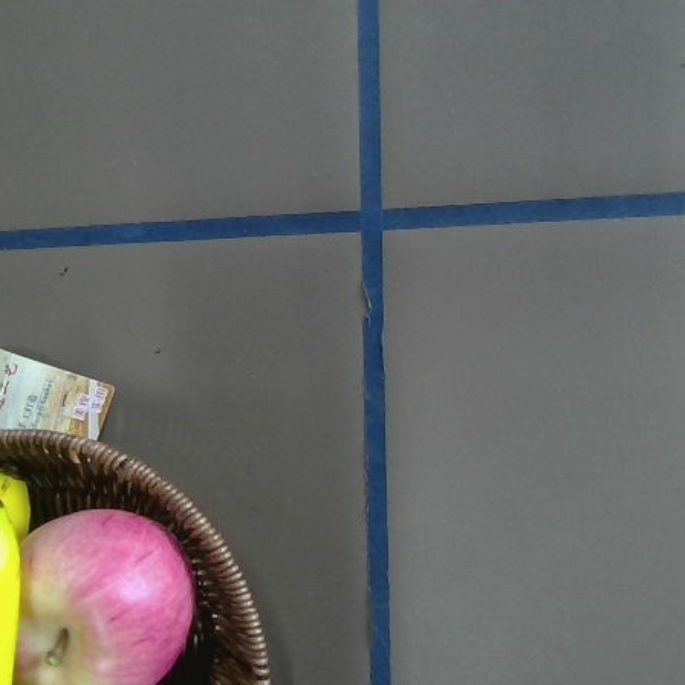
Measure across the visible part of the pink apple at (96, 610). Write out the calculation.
Physical size ≈ 6.8 cm
Opposite edges: (22, 607), (191, 615)
Size in pixels = √((191 − 22)² + (615 − 607)²) = 169 px
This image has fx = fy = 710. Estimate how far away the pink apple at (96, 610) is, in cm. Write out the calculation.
Distance from the camera = focal length × physical size ÷ size in pixels = 710 × 6.8 ÷ 169 = 28.6 cm
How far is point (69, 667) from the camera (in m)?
0.282
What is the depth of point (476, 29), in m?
0.327
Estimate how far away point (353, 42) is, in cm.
33.7
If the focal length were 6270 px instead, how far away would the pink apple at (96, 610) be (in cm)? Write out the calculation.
Distance from the camera = focal length × physical size ÷ size in pixels = 6270 × 6.8 ÷ 169 = 252.3 cm
